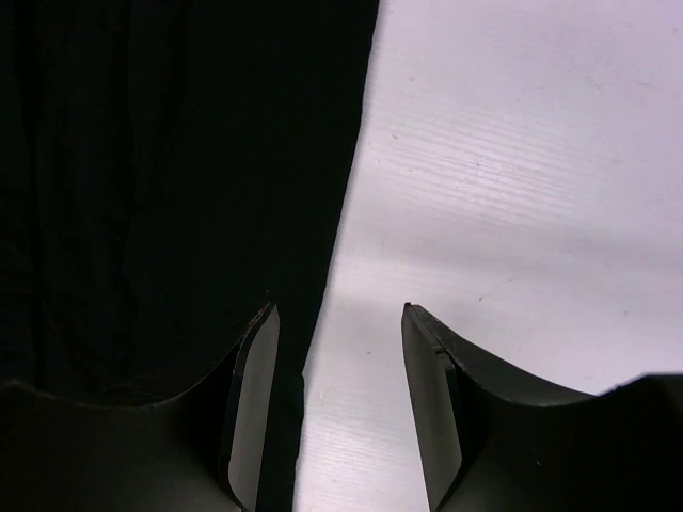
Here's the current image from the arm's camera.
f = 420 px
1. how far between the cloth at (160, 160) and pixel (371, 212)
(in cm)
10.0 cm
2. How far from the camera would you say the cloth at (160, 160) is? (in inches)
7.5 in
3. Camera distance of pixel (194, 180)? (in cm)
19.4 cm
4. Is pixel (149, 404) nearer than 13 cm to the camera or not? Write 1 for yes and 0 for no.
1
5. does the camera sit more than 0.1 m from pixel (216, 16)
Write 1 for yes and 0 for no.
1
